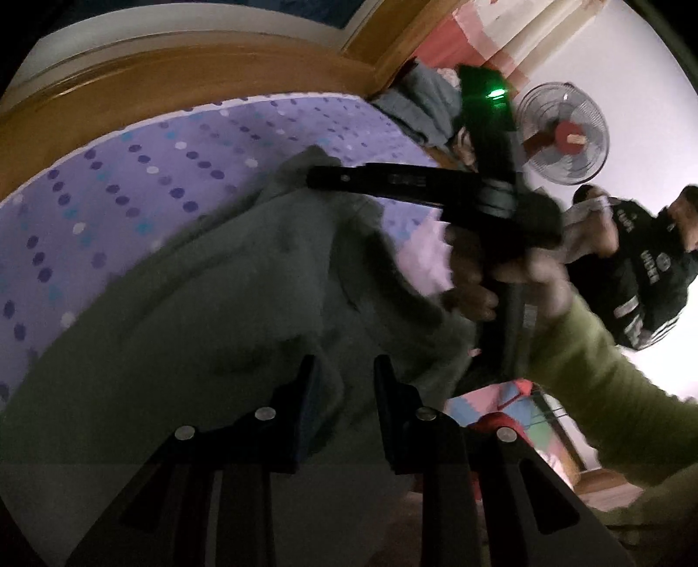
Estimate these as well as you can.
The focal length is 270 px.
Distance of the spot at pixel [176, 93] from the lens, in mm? Somewhere near 189 mm.
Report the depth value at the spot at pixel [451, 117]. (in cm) Close to 56.7 cm.
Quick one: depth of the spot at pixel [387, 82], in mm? It's roughly 518 mm from the lens.
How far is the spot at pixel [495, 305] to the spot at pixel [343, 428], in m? It comes to 0.125 m.
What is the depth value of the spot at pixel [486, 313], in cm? That's 16.4 cm.
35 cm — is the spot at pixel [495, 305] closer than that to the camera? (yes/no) Yes
